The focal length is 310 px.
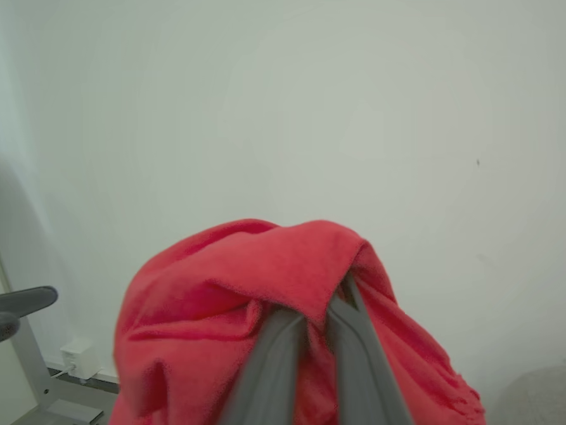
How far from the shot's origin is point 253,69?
0.56 m

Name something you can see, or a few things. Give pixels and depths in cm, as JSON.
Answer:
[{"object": "wall socket", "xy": [80, 358], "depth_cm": 88.2}, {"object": "metal post", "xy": [32, 359], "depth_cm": 78.1}]

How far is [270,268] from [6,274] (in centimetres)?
97.2

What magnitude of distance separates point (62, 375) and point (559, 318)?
1290 mm

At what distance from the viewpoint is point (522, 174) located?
1.372 ft

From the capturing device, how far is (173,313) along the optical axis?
7.9cm

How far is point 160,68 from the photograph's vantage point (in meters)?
0.64

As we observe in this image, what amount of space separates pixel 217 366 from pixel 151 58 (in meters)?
0.70

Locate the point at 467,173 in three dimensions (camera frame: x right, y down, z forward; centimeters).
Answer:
(28.4, -6.2, 45.0)

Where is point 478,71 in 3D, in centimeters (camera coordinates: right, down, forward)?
(27.8, -20.3, 42.3)

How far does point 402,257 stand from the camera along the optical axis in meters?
0.52

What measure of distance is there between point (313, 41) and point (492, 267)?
0.47 m

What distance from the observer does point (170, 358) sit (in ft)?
0.22

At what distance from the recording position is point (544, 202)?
0.41 meters

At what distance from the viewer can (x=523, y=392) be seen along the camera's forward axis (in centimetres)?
32.9

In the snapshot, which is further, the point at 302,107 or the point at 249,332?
the point at 302,107

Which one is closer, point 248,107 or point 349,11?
point 349,11

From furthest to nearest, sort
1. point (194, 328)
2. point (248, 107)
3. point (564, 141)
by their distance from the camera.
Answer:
point (248, 107) > point (564, 141) > point (194, 328)
